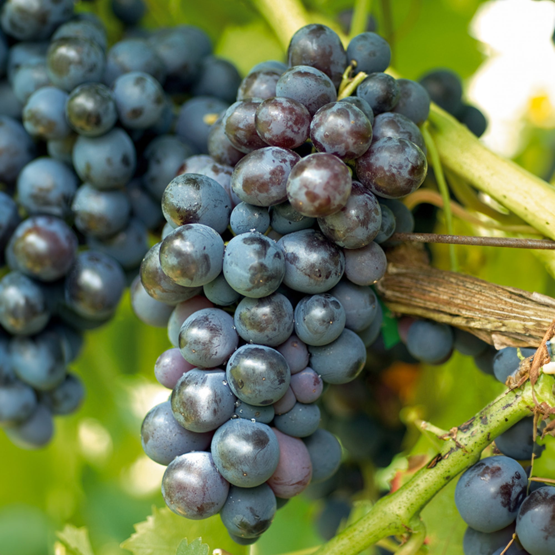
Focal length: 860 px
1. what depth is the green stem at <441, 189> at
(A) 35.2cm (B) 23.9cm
(B)
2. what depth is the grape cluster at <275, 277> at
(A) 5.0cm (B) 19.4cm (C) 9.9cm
(B)
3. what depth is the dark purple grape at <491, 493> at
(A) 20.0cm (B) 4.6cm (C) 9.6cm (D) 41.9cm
(A)
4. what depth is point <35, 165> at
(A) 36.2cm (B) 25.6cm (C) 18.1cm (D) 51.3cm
(B)
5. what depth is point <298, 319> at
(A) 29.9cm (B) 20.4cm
(B)
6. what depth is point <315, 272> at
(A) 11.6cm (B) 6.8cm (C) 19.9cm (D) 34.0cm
(C)
